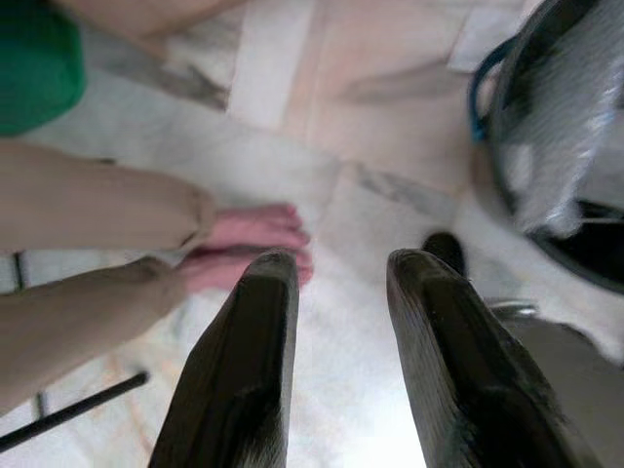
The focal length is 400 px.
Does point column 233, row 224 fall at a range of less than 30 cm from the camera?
No

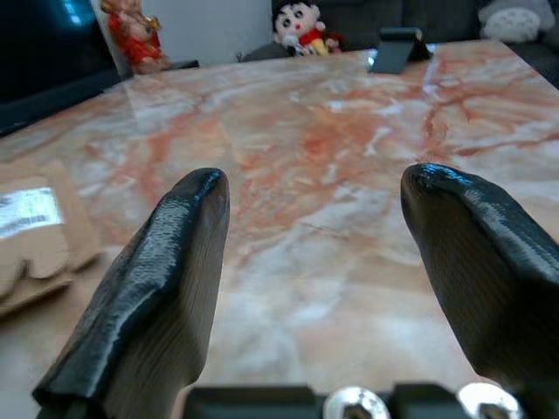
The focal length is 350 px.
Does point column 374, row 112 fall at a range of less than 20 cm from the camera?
No

